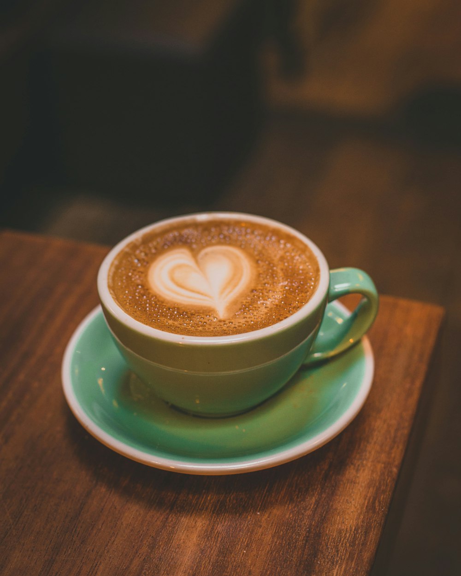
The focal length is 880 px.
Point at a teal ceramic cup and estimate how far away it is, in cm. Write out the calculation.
Location: (245, 353)
Edge pixels: (125, 357), (376, 311)
Apparent size = √((376 - 125)² + (357 - 311)²) = 255 px
Physical size ≈ 11.3 cm
Distance = focal length · physical size / apparent size = 880 · 11.3 / 255 = 39.0 cm
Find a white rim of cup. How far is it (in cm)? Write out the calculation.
Location: (211, 340)
Edge pixels: (97, 288), (329, 278)
Apparent size = √((329 - 97)² + (288 - 278)²) = 232 px
Physical size ≈ 10.3 cm
Distance = focal length · physical size / apparent size = 880 · 10.3 / 232 = 39.1 cm
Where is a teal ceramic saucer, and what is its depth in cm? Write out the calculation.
Location: (207, 436)
Edge pixels: (69, 403), (355, 413)
Apparent size = √((355 - 69)² + (413 - 403)²) = 286 px
Physical size ≈ 13.2 cm
Distance = focal length · physical size / apparent size = 880 · 13.2 / 286 = 40.6 cm
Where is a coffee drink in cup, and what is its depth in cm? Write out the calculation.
Location: (213, 276)
Edge pixels: (108, 280), (318, 271)
Apparent size = √((318 - 108)² + (280 - 271)²) = 210 px
Physical size ≈ 10.0 cm
Distance = focal length · physical size / apparent size = 880 · 10.0 / 210 = 41.9 cm
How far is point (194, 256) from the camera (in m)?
0.43
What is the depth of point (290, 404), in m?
0.41
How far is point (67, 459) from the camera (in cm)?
39.8
